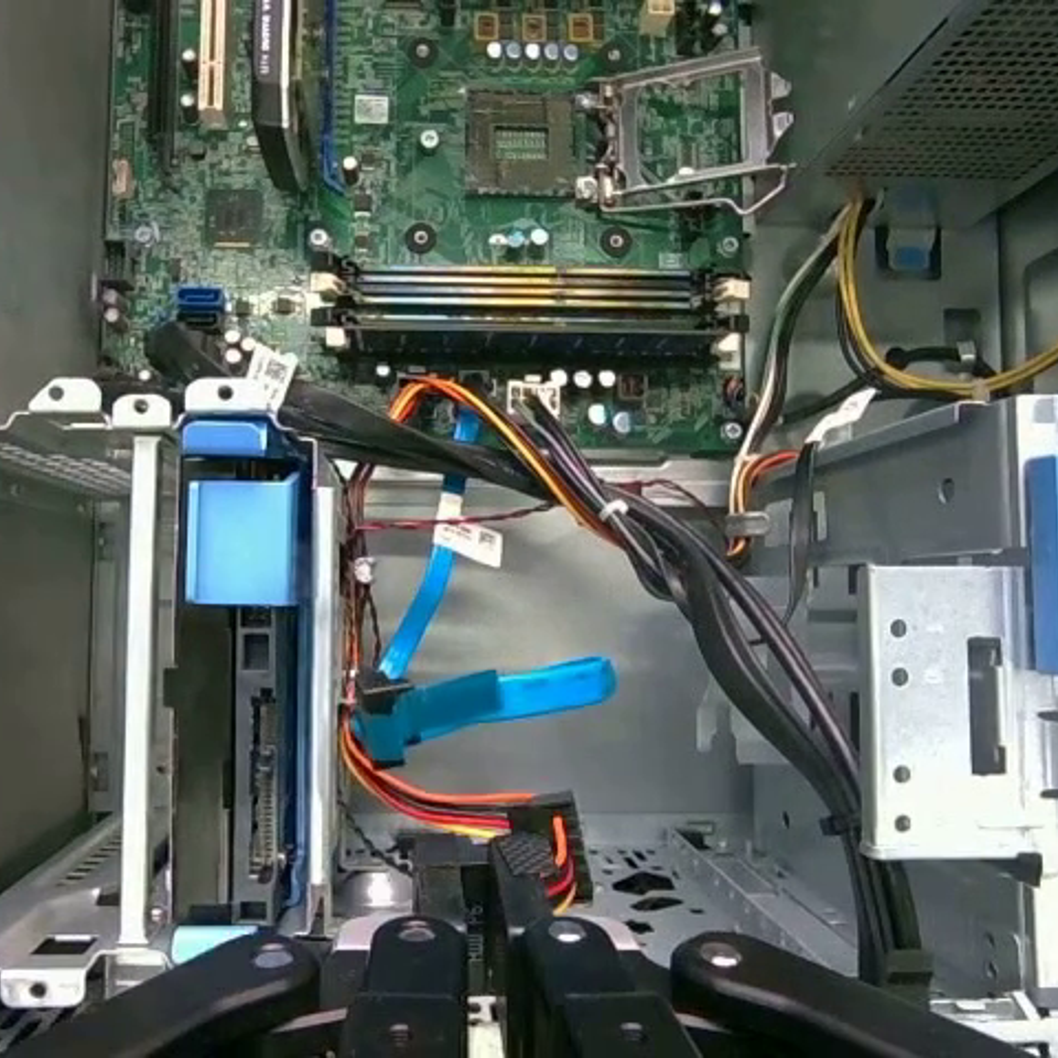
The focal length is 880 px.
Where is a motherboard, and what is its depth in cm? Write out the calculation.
Pixel: (373, 188)
Edge pixels: (109, 205), (744, 229)
Apparent span = sqrt((744 - 109)^2 + (229 - 205)^2) = 635 px
Actual span ≈ 24.2 cm
Distance from the camera = focal length * actual span / apparent span = 880 * 24.2 / 635 = 33.5 cm
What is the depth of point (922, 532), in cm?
21.9
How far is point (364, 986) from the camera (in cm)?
10.1
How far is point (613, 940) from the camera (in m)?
0.12
